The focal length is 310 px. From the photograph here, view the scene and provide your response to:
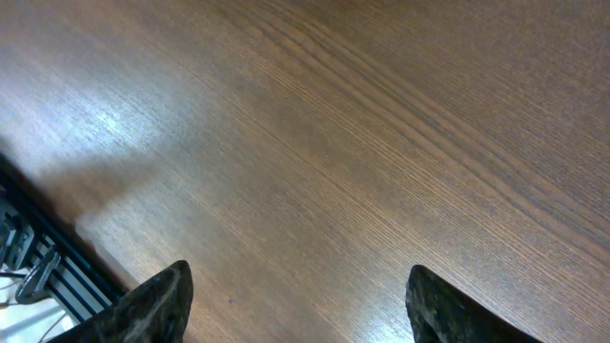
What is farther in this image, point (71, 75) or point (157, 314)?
point (71, 75)

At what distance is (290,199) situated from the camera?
29.1 cm

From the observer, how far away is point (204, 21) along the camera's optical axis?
309 mm

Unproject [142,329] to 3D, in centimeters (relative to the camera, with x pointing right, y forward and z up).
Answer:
(-3.4, 6.5, -3.4)

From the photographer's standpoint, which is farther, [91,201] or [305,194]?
[91,201]

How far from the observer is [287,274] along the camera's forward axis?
0.970ft

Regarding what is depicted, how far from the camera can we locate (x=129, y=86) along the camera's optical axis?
342 millimetres

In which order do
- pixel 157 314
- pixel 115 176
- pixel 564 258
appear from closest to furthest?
pixel 157 314
pixel 564 258
pixel 115 176

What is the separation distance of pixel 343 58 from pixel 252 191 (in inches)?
5.85

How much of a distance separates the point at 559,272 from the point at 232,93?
311 mm

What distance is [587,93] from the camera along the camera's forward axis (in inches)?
8.57

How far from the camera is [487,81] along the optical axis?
236 millimetres

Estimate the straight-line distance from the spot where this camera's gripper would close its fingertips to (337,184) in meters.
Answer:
0.185

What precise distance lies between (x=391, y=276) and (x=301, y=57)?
209 mm

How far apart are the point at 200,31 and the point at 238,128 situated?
107 mm

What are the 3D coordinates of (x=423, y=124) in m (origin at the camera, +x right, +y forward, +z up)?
(0.099, 0.252, 0.037)

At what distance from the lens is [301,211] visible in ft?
0.944

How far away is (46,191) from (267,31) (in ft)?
1.150

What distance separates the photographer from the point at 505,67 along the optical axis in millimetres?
232

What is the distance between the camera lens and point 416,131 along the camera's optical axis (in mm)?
254

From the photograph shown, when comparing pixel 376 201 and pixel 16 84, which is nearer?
pixel 376 201

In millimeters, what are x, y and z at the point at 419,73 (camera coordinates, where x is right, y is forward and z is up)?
(95, 251, 78)

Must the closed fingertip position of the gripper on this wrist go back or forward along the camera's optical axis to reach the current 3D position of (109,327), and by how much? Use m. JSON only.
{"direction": "back", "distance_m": 0.036}

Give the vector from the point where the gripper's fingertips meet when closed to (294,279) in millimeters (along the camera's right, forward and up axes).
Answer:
(-8, 199, -69)

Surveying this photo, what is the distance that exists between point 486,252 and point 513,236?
0.074 ft

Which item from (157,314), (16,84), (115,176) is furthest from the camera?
(16,84)

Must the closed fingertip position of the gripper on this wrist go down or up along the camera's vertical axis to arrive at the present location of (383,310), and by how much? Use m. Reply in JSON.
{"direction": "down", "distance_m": 0.088}
